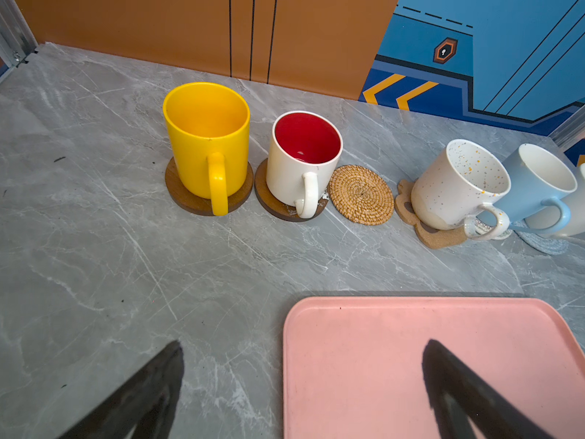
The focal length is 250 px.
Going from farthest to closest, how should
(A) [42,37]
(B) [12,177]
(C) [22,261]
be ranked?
(A) [42,37] > (B) [12,177] > (C) [22,261]

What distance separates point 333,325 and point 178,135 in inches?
9.27

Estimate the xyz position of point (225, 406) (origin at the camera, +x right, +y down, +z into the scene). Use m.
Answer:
(-0.058, 0.152, 0.221)

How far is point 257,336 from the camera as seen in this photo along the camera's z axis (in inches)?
9.97

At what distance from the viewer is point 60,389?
210mm

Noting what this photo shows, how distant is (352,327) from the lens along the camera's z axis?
0.27 m

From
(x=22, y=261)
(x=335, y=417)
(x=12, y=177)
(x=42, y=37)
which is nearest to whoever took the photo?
(x=335, y=417)

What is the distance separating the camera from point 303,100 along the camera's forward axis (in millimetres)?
477

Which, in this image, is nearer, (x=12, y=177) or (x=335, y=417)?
(x=335, y=417)

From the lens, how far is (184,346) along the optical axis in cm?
23.8

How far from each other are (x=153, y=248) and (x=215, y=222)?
7.0cm

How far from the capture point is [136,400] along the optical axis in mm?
73

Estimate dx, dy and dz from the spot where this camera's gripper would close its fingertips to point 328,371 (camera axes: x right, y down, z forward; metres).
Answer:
(0.032, 0.091, 0.150)

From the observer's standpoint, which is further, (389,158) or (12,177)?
(389,158)

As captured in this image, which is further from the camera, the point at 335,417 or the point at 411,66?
the point at 411,66

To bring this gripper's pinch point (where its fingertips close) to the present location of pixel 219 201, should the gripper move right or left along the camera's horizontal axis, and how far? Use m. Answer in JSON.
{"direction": "left", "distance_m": 0.074}

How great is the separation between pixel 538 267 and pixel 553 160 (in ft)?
0.51

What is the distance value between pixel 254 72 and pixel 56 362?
49.1 centimetres

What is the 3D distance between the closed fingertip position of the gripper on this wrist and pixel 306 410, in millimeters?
174

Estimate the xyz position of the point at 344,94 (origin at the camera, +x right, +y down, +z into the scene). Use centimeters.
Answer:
(11.5, -25.8, 53.4)

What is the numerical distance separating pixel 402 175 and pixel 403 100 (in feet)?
0.77

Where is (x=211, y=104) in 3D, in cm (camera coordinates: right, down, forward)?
(-9.0, -12.0, 27.8)

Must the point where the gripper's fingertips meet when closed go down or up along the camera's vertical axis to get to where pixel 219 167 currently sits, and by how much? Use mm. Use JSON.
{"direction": "up", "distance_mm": 95}

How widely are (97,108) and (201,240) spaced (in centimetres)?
25.7

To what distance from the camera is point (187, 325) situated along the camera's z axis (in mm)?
247

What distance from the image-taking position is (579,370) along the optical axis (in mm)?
293

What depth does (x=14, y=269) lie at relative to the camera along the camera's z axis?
246 millimetres
